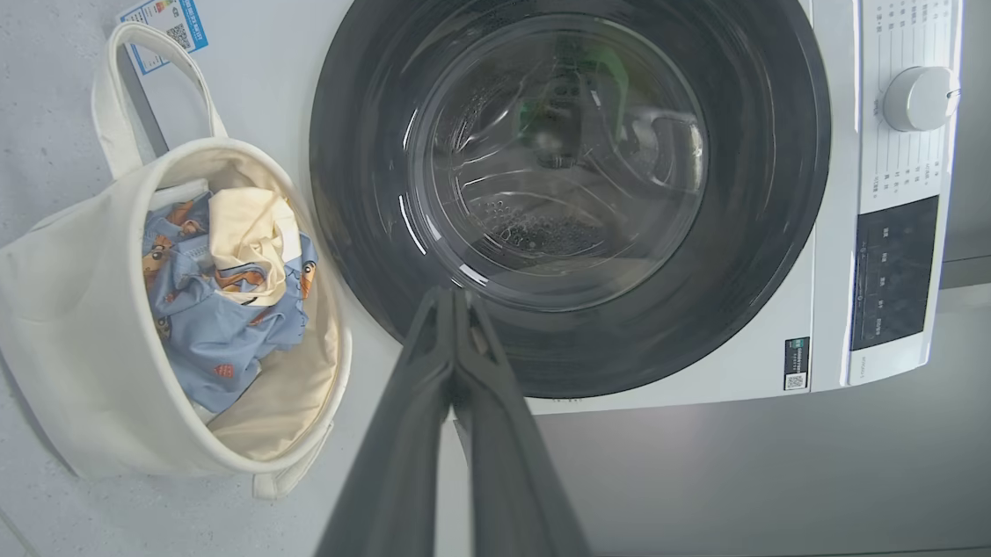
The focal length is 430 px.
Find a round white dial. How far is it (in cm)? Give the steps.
Pixel: (919, 97)
Edge pixels: (917, 66), (917, 131)
Size in the image = 131 - 66 = 65 px
Actual size ≈ 6.3 cm
Distance = focal length · actual size / size in the image = 430 · 6.3 / 65 = 41.7 cm
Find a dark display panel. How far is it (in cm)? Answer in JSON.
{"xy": [892, 271], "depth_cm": 48.3}
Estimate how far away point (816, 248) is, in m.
0.472
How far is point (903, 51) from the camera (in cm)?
39.6
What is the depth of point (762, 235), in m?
0.406
